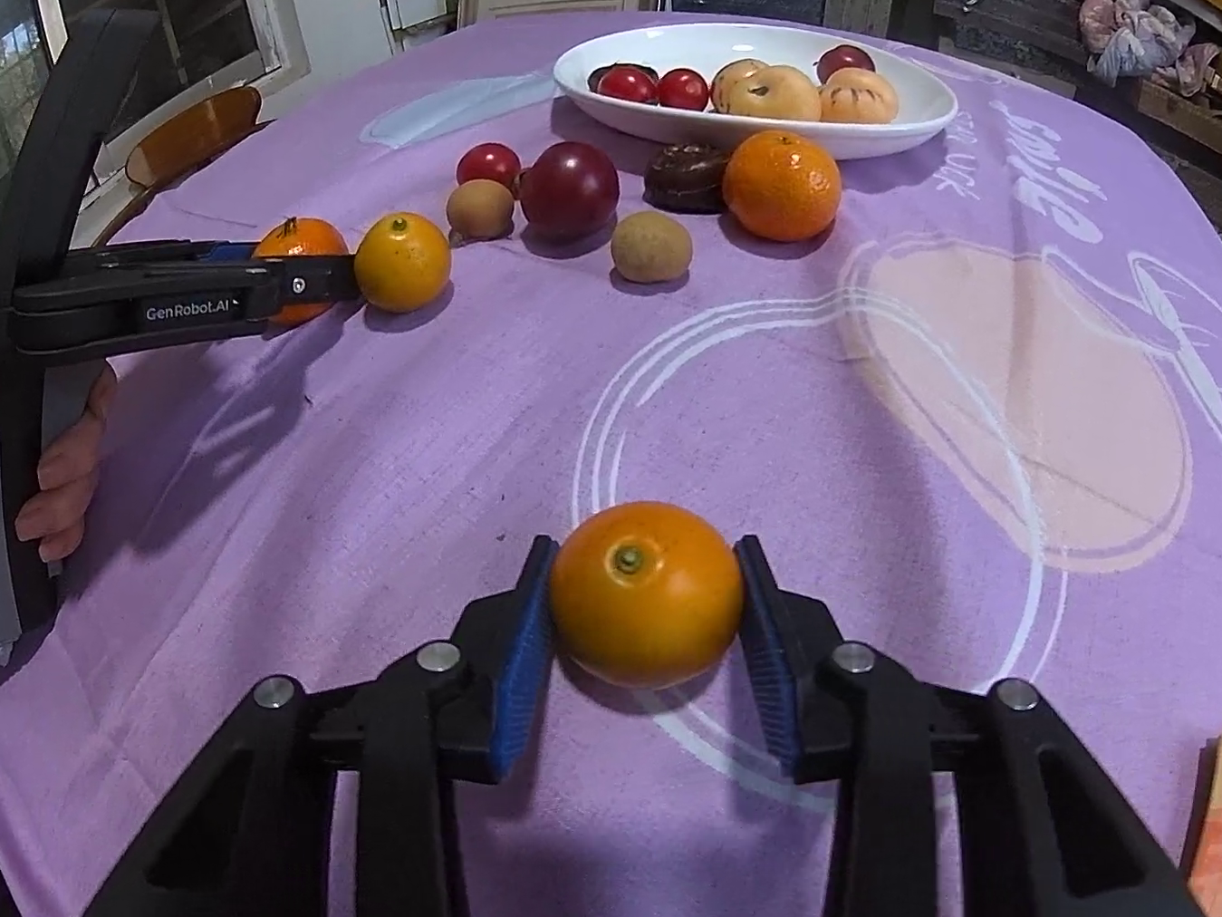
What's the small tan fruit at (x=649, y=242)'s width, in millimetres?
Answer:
29 millimetres wide.
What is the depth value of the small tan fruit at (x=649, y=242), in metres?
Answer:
Close to 0.185 metres.
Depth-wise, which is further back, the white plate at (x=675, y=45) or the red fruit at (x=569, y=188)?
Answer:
The farther one is the white plate.
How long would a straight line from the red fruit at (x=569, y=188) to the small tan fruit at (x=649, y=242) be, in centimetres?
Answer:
I get 4.2 centimetres.
